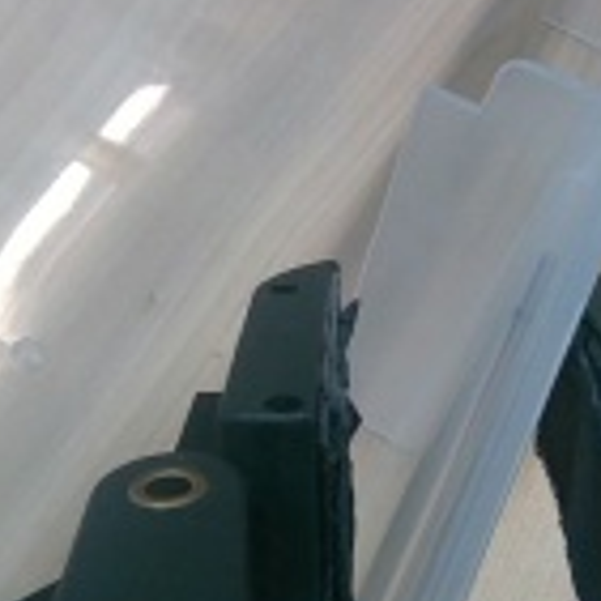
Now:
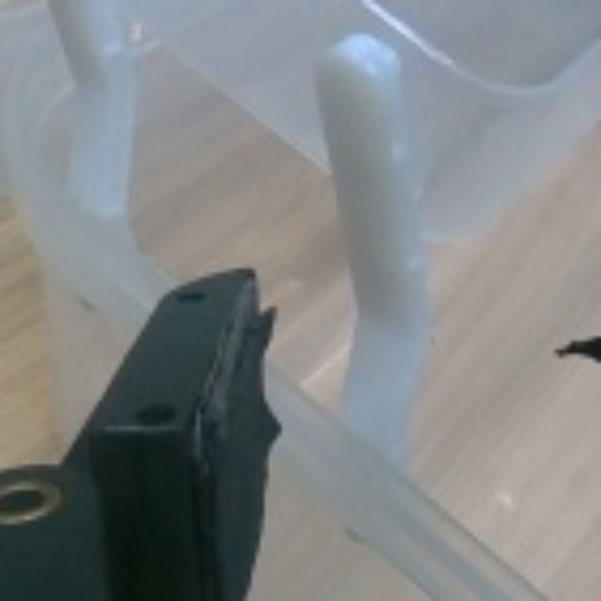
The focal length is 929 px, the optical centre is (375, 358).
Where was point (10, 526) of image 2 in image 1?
on the gripper
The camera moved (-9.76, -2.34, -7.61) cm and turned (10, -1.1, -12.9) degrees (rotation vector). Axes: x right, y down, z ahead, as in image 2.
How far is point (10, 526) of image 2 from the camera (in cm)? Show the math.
Match in image 1: it moves with the camera, so can't triangulate
Estimated depth ~ 7.1 cm
